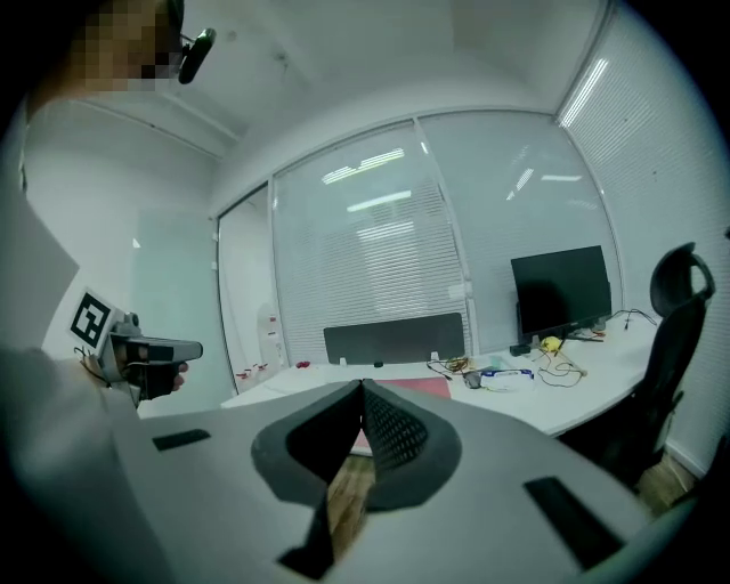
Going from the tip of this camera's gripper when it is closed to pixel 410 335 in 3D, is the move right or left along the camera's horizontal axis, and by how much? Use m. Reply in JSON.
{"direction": "right", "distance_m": 0.249}

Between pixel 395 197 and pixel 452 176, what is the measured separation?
0.372m

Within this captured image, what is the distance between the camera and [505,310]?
76.0cm

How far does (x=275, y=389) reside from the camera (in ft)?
2.458

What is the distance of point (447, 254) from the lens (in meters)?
0.861

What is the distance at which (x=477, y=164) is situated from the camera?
2.571 ft

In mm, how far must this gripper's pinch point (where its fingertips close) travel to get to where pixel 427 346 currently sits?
853

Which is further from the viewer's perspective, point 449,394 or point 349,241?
point 349,241

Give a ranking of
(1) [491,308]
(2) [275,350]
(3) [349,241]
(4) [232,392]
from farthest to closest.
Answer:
1. (2) [275,350]
2. (4) [232,392]
3. (3) [349,241]
4. (1) [491,308]

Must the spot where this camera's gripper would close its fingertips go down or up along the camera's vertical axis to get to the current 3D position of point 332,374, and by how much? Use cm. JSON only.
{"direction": "down", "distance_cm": 39.3}

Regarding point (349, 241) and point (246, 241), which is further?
point (246, 241)

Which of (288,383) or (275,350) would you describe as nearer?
(288,383)

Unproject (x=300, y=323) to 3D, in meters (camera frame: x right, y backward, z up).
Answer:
(-0.442, -1.141, -0.203)

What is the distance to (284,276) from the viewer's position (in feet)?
3.891

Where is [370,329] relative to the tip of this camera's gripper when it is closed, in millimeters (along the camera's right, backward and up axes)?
(38, -847, -144)

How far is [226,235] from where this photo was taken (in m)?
1.597

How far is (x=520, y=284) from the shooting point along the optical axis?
0.620 metres

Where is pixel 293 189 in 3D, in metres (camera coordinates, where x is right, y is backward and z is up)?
(-0.557, -1.178, 0.820)

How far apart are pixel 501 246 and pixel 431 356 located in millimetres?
701

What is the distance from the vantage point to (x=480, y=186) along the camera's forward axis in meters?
0.787

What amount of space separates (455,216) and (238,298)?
2.364 meters

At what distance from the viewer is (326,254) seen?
3.540ft

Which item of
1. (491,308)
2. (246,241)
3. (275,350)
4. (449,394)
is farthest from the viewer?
(275,350)

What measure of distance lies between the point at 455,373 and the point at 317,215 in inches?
48.45

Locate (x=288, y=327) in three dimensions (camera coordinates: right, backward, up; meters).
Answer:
(-0.554, -1.175, -0.246)

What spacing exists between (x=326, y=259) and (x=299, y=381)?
0.741m

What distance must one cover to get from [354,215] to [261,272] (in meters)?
1.460
